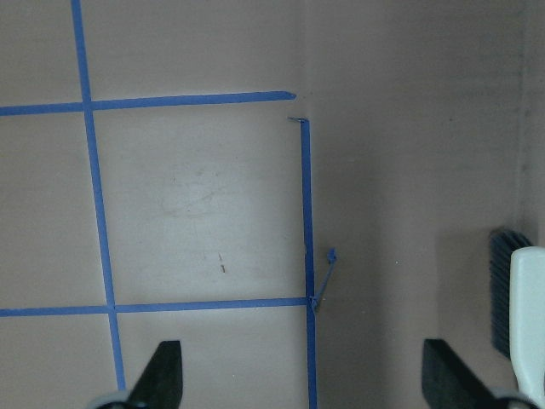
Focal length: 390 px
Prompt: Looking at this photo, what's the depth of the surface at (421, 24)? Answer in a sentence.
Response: The surface at (421, 24) has a depth from the camera of 42 centimetres.

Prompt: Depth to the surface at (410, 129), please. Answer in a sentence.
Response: Relative to the camera, the surface at (410, 129) sits at a depth of 44 centimetres.

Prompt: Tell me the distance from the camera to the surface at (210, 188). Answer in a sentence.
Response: The range from the camera to the surface at (210, 188) is 45 centimetres.

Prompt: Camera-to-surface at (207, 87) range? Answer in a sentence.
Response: The camera is separated from the surface at (207, 87) by 43 centimetres.

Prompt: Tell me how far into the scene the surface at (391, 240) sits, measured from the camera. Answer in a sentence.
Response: The surface at (391, 240) sits 46 centimetres from the camera.

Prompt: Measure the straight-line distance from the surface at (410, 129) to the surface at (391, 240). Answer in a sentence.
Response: The distance from the surface at (410, 129) to the surface at (391, 240) is 13 centimetres.

